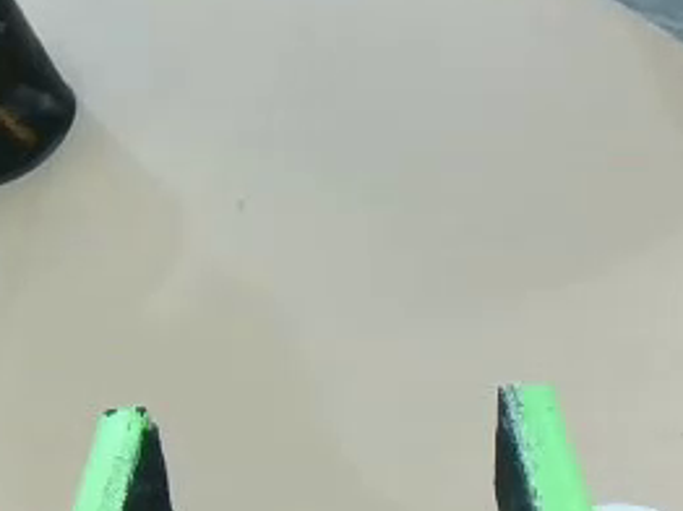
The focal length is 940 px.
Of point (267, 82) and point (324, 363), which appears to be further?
point (267, 82)

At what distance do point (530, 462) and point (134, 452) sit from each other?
5.6 cm

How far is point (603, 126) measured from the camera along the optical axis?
1.286 ft

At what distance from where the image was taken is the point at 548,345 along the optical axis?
341mm

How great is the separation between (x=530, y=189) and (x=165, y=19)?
0.228m

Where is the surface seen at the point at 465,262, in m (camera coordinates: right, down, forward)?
(0.049, 0.003, 0.370)

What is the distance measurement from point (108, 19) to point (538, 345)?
309 millimetres

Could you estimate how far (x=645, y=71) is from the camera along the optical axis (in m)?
0.404

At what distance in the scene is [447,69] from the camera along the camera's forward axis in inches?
16.91

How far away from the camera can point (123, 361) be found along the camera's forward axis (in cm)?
37.7

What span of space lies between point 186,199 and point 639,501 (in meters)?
0.233

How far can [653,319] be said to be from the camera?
33.8cm

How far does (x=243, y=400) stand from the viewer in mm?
355

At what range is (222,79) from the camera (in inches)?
18.05

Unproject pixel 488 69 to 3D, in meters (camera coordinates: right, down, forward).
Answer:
(0.068, -0.085, 0.425)

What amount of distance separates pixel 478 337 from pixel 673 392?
7.6 centimetres

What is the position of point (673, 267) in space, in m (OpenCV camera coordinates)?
(0.127, 0.005, 0.348)

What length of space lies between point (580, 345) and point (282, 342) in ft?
0.373

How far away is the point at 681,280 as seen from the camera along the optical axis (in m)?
0.344
